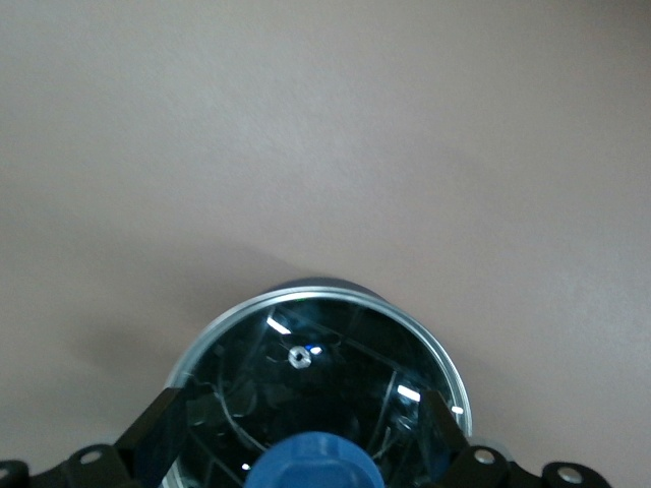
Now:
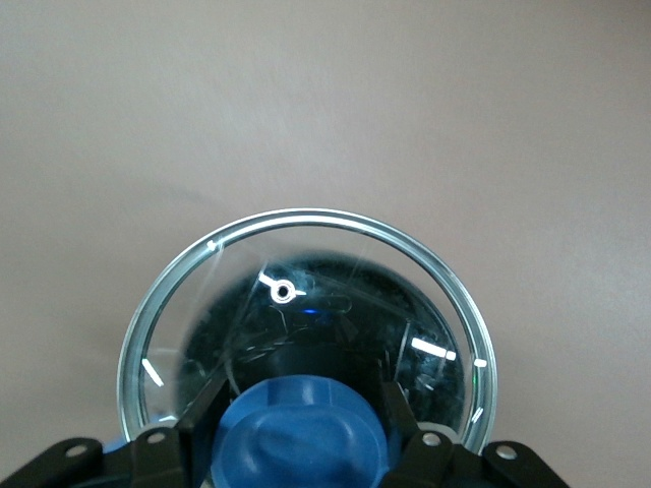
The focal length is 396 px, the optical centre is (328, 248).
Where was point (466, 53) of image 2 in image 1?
[494, 85]
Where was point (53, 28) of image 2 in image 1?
[71, 24]
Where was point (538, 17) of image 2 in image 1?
[570, 55]
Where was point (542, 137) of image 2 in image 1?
[564, 177]
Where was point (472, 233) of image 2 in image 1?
[484, 269]
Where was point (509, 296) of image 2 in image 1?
[516, 337]
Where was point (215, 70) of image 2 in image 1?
[234, 80]
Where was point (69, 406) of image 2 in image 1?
[52, 414]
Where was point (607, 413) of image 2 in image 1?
[608, 465]
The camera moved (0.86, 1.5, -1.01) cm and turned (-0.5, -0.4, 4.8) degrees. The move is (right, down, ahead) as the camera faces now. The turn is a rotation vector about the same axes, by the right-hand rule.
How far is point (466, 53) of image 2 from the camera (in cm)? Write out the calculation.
Match in image 1: (494, 85)
Lens distortion: small
Without the rotation = (494, 85) rotated by (0.5, 0.4, -4.8) degrees = (483, 67)
Parallax in x = 483 - 466 = 17 px
Pixels from centre = 483 - 328 = 155 px
Depth = (focal length * move right - pixels from centre * move ahead) / parallax = (396 * 0.86 - 155 * (-1.01)) / 17 = (340.56 - (-156.55)) / 17 = 497.11 / 17 = 29.2 cm
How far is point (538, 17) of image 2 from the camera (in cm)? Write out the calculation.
Match in image 1: (570, 55)
Lens distortion: small
Without the rotation = (570, 55) rotated by (0.5, 0.4, -4.8) degrees = (558, 30)
Parallax in x = 558 - 538 = 20 px
Pixels from centre = 558 - 328 = 230 px
Depth = (focal length * move right - pixels from centre * move ahead) / parallax = (396 * 0.86 - 230 * (-1.01)) / 20 = (340.56 - (-232.3)) / 20 = 572.86 / 20 = 28.6 cm
